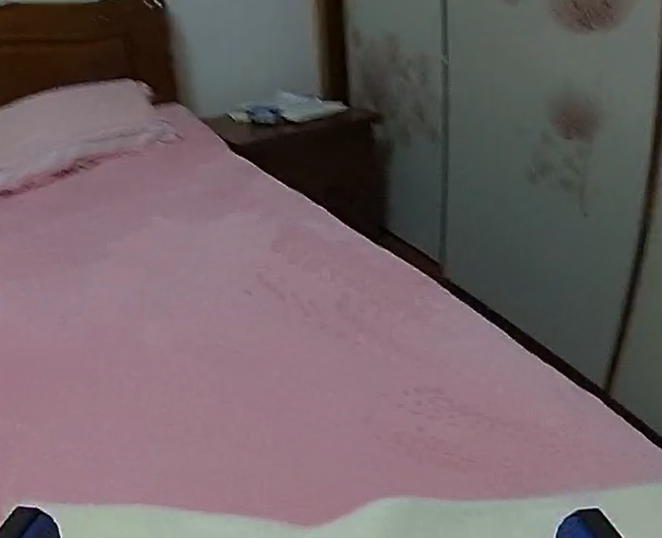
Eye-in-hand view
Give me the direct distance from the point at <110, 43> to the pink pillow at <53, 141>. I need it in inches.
Looks like 16.9 in.

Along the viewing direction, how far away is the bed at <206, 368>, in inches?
Close to 26.5 in.

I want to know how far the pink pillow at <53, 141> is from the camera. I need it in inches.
I'd say 56.1 in.

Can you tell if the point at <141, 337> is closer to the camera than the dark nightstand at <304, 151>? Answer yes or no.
Yes.

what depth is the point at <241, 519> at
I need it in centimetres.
It's roughly 45.9 cm from the lens.

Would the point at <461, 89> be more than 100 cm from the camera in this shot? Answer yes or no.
Yes.

